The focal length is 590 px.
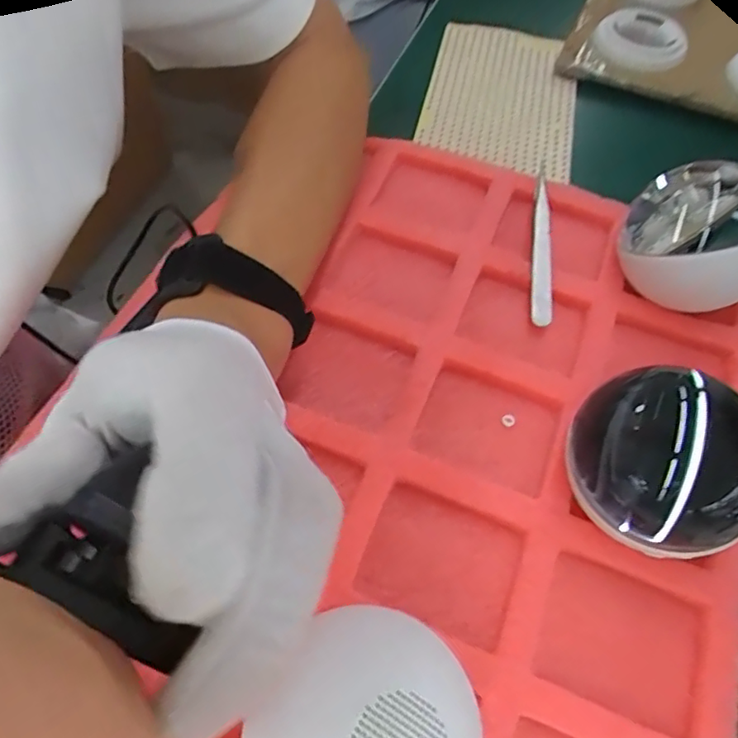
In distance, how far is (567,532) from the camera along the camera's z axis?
26.6 cm

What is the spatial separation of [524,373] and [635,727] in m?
0.156

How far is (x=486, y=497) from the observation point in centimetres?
27.2

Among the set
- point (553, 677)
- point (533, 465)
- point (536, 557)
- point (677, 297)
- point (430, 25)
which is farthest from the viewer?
point (430, 25)

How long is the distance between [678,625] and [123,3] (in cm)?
38.6

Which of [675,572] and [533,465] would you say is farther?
[533,465]

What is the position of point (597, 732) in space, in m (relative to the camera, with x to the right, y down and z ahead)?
(0.087, 0.139, 0.227)

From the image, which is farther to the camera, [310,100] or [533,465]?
[310,100]

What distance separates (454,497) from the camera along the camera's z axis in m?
0.278

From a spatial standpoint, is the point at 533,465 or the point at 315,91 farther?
the point at 315,91

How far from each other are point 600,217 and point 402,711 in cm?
30.8

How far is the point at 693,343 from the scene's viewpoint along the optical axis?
319 mm

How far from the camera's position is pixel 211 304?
239 millimetres

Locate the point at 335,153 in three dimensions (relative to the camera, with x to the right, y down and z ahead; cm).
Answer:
(-1.8, -12.0, 32.4)

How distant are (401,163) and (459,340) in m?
0.153

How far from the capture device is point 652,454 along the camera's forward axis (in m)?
0.240

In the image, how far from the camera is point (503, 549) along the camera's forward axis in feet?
0.855

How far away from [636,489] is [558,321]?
12.1 cm

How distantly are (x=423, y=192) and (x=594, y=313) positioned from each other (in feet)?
0.429

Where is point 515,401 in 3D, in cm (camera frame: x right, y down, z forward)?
(7.6, 1.7, 30.4)

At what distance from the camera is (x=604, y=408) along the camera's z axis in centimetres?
25.0

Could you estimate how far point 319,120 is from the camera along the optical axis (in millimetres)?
322

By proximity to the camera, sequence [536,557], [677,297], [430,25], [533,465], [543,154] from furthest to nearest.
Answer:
[430,25], [543,154], [677,297], [533,465], [536,557]
